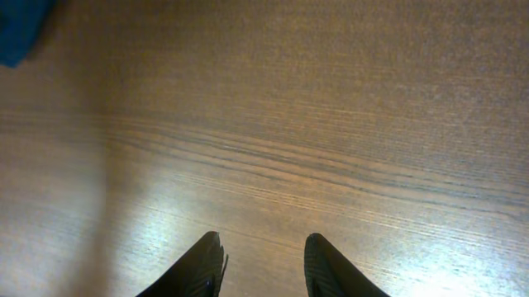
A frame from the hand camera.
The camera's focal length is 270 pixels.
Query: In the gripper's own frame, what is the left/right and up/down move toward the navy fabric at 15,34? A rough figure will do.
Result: left 31 centimetres, up 6 centimetres
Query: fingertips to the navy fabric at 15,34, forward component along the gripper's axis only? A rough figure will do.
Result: approx. 28 centimetres
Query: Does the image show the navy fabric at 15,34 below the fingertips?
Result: no
